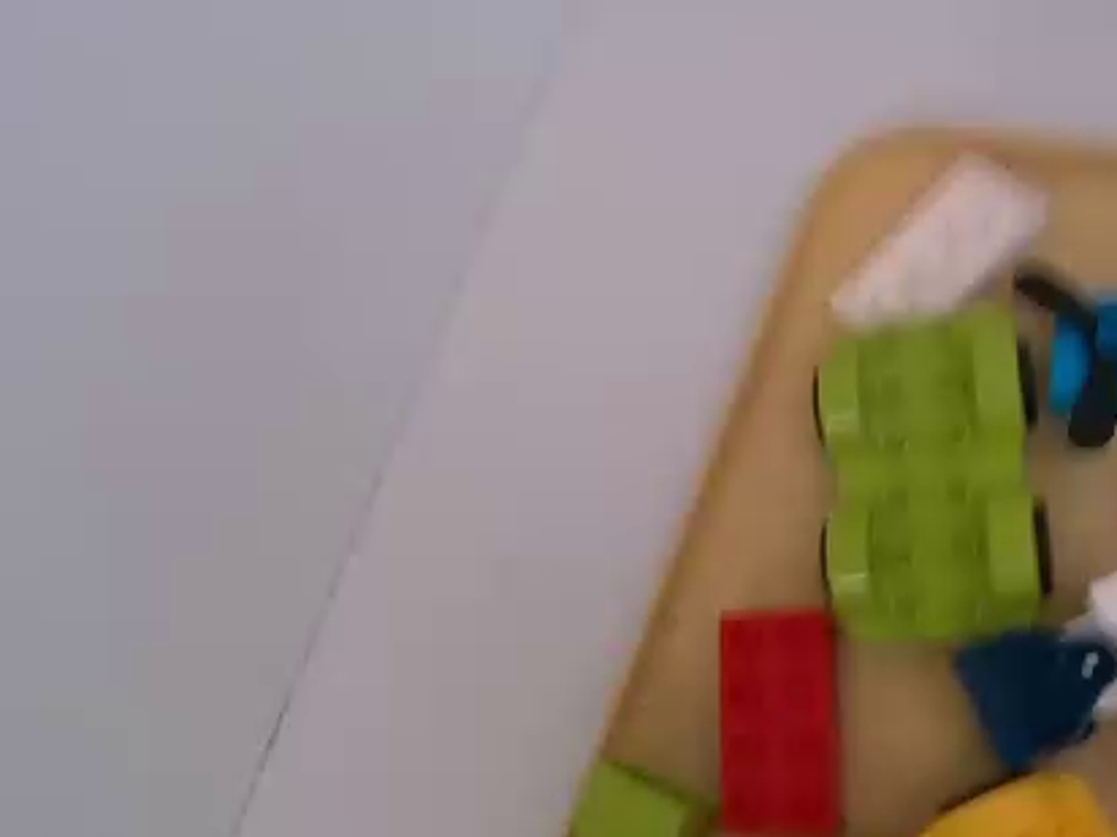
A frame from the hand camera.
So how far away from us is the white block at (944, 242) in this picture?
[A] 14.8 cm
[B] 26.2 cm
B

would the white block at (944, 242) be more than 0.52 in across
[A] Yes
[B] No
A

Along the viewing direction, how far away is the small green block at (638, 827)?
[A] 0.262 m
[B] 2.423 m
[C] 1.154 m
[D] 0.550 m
A

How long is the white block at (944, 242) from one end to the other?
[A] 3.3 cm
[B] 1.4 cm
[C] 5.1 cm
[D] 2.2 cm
C

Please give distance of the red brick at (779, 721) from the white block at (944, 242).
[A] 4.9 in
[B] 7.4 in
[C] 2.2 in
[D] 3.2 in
A

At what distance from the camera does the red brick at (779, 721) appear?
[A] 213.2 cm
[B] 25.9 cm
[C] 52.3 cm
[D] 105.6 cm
B

